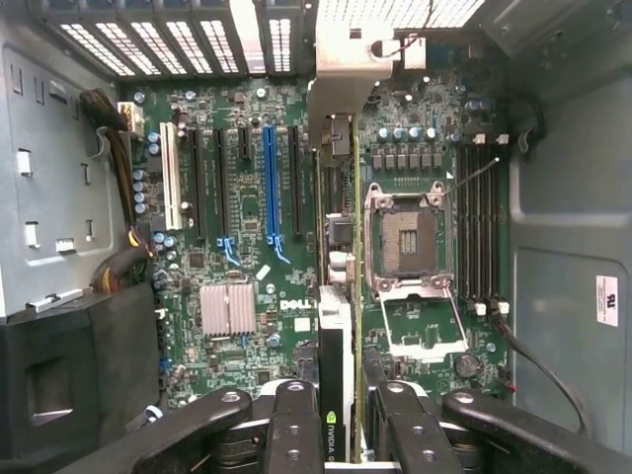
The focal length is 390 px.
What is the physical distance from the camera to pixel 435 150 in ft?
1.102

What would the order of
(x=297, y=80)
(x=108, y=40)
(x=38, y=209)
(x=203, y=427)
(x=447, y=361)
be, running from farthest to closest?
(x=447, y=361) → (x=297, y=80) → (x=108, y=40) → (x=38, y=209) → (x=203, y=427)

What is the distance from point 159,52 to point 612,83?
0.291 m

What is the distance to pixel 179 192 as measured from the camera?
32.5cm

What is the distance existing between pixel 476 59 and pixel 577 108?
9.0 centimetres

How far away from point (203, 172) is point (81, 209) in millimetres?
99

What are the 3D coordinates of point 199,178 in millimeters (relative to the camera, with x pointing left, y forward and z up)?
(95, 320, 53)

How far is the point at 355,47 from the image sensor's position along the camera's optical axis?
0.378 ft

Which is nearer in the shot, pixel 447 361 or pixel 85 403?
pixel 85 403

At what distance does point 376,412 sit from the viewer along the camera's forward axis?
0.341ft

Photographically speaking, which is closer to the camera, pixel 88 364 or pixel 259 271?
pixel 88 364

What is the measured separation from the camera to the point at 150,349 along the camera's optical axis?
0.295 metres

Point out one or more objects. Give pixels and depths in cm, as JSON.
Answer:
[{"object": "gpu", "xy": [339, 327], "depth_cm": 12.6}]

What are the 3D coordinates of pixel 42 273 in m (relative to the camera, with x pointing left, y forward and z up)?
(0.152, 0.215, -0.017)

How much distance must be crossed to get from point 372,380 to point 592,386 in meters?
0.220

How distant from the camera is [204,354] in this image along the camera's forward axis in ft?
1.107

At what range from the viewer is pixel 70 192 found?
0.812 feet

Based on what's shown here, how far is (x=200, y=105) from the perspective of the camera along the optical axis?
0.322 m
